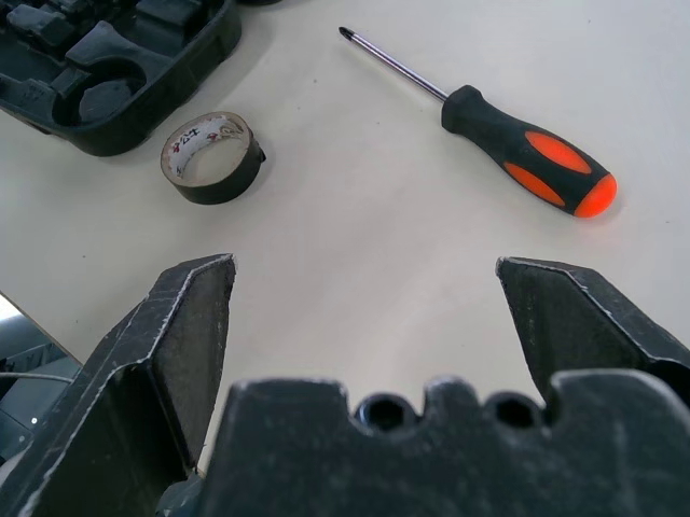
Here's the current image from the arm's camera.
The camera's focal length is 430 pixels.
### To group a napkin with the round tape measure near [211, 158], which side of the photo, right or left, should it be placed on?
Left

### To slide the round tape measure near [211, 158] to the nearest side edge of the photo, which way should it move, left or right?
Left

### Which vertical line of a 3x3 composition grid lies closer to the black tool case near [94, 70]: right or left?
Left

